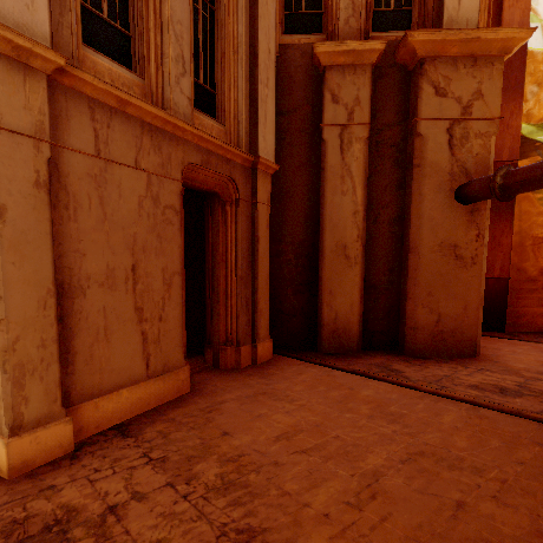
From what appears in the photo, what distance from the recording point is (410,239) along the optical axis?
9.65 m

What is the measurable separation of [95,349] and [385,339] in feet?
24.9

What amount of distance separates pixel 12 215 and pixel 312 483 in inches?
167

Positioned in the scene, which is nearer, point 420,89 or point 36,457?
point 36,457

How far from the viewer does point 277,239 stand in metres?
10.3

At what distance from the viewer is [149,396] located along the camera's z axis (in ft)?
19.0

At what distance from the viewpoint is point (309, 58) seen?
33.4 feet

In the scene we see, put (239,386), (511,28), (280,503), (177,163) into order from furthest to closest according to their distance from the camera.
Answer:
(511,28) → (239,386) → (177,163) → (280,503)

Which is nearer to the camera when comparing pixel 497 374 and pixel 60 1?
pixel 60 1

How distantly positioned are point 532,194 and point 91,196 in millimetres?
14832

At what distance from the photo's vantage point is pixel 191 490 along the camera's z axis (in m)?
3.65

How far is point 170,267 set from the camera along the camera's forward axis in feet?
20.8

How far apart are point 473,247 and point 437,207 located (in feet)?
4.42

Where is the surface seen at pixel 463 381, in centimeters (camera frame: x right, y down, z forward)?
(383, 224, 744)

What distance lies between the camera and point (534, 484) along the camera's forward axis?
3.85 meters

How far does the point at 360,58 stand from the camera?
968cm

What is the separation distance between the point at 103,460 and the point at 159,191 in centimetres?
399

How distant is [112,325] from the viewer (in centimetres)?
527

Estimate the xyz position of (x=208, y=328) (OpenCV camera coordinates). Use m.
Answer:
(-1.43, 1.33, 8.42)

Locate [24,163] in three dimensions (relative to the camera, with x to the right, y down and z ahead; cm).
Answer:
(-264, -113, 412)

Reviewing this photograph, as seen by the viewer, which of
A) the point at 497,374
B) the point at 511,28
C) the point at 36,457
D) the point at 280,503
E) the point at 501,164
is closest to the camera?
the point at 280,503

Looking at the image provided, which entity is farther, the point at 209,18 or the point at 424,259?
the point at 424,259

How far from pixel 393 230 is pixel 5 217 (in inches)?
340
